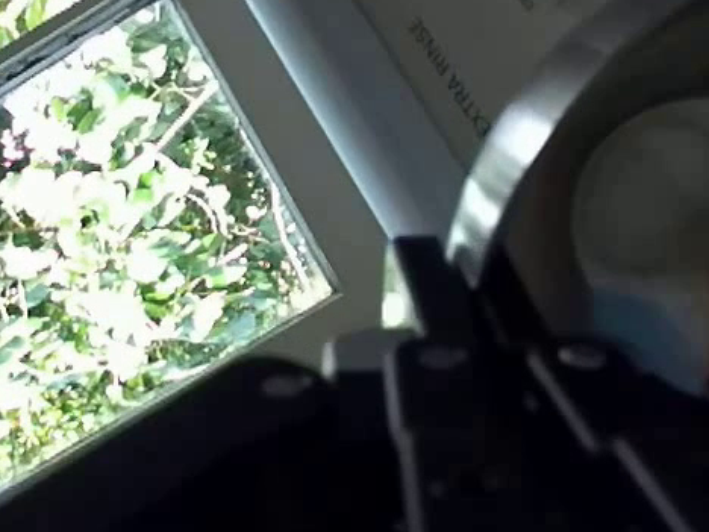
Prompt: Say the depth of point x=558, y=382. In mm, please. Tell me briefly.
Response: From the viewpoint of this photo, point x=558, y=382 is 127 mm away.

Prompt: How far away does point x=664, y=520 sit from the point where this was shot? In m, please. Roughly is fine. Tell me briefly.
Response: The camera sees point x=664, y=520 at a depth of 0.10 m.

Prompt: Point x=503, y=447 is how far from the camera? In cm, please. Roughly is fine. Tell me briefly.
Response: Measured from the camera, point x=503, y=447 is 11 cm away.

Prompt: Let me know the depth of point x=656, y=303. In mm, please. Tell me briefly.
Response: Relative to the camera, point x=656, y=303 sits at a depth of 210 mm.

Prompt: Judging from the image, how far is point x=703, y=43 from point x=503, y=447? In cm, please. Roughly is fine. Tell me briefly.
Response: As the crow flies, point x=703, y=43 to point x=503, y=447 is 10 cm.

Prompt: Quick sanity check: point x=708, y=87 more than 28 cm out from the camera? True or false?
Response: false

